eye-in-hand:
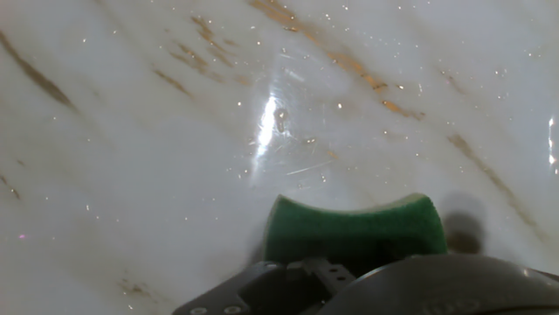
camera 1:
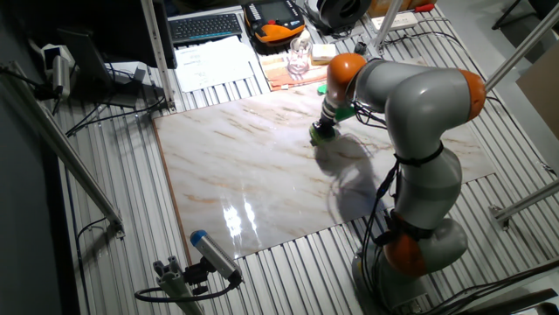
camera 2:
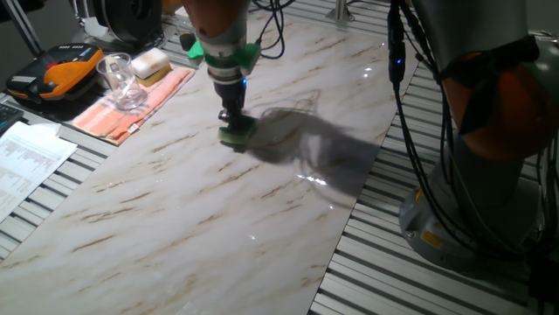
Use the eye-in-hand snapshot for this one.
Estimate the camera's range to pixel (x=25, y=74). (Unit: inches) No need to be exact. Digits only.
9
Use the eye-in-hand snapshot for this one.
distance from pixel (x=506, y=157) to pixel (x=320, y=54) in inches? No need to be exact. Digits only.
5
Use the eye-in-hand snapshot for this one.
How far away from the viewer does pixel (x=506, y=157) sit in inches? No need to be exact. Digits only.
10
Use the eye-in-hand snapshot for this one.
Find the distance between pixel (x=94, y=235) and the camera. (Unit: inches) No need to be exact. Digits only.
9
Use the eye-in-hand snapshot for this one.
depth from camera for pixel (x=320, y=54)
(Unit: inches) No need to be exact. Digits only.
10
